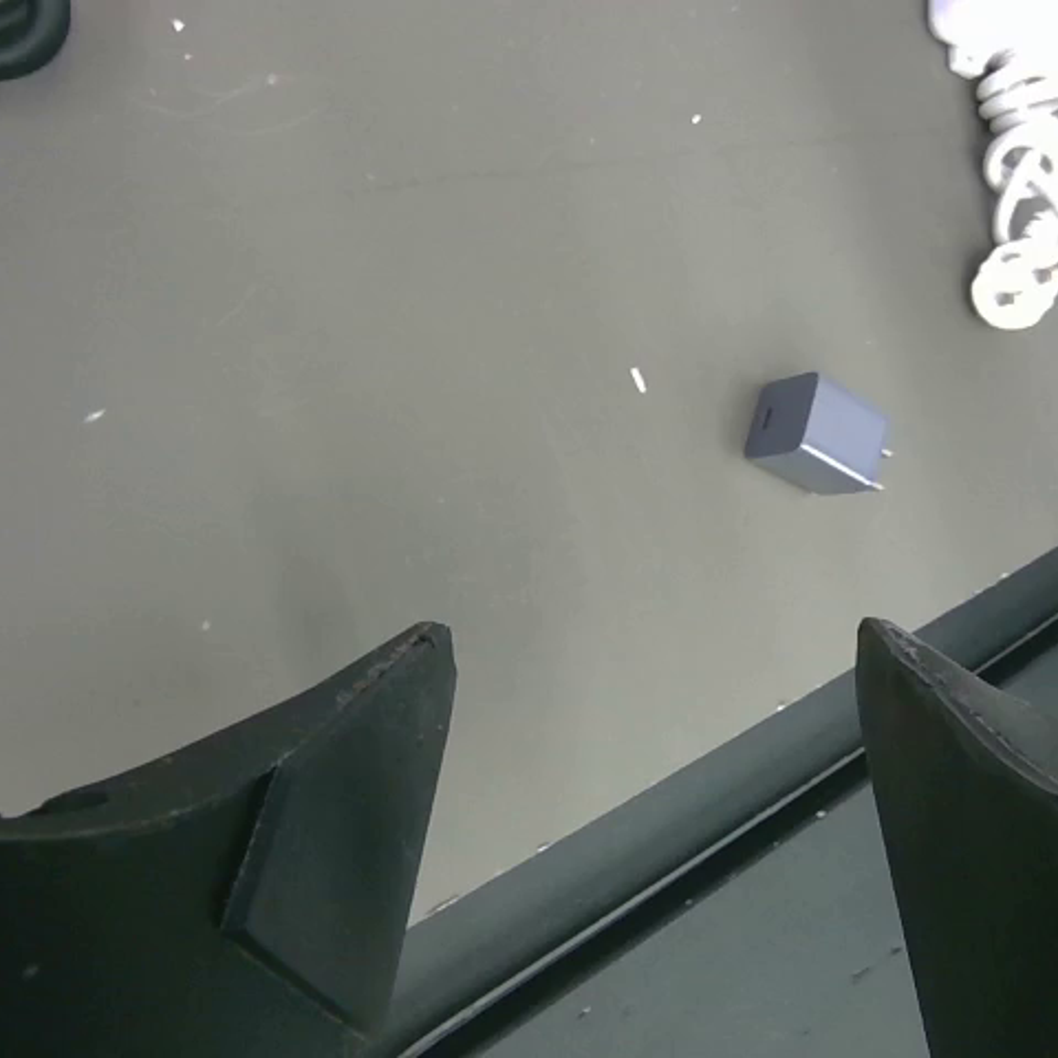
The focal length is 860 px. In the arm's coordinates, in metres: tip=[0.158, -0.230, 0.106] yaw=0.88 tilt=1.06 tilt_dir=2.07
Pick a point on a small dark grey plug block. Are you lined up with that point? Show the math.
Small dark grey plug block: at (818, 435)
Going straight down, the gripper lands at: (456, 625)
Gap right in the image ≈ 0.105 m
Gap up in the image ≈ 0.057 m
Image right, in the arm's axes = (cos(yaw), sin(yaw)) = (cos(0.88), sin(0.88)) = (0.637, 0.771)
Image up, in the arm's axes = (-sin(yaw), cos(yaw)) = (-0.771, 0.637)
Move = gap right · image right + gap up · image up = 0.105 · (0.637, 0.771) + 0.057 · (-0.771, 0.637) = (0.023, 0.117) m
Target = tip + move = (0.158, -0.230) + (0.023, 0.117) = (0.181, -0.113) m
Length of the move = √(0.023² + 0.117²) = 0.119 m
Lined up (within 0.02 m)? 0.119 ≥ 0.02, so no
